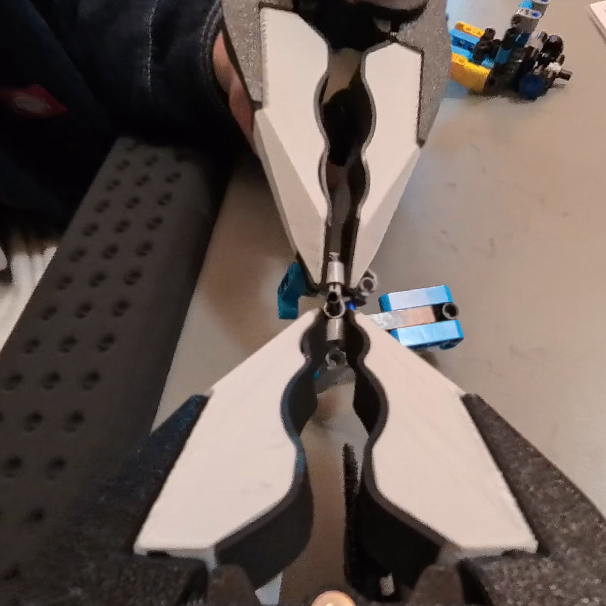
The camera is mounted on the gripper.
Input: Which has more distance from the camera: point [352, 443] or point [66, 166]?
Output: point [66, 166]
Input: Which has more distance from the camera: point [401, 351] or point [168, 59]?
Output: point [168, 59]
Input: Which has more distance from the camera: point [590, 14] or point [413, 379]?
Output: point [590, 14]
